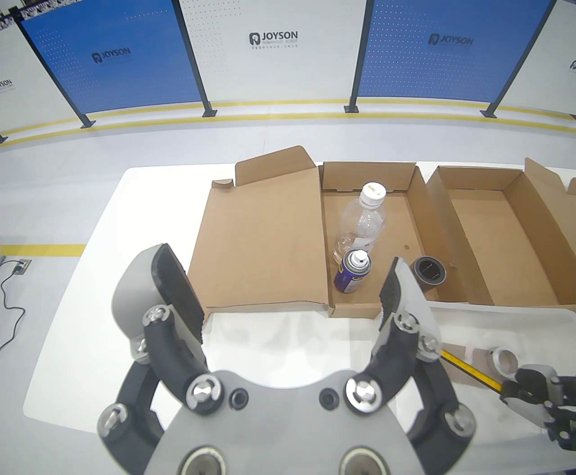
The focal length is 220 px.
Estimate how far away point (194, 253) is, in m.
0.448
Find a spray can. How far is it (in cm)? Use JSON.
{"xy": [354, 266], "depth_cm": 31.3}
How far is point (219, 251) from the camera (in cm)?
43.7
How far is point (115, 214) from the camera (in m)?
0.520
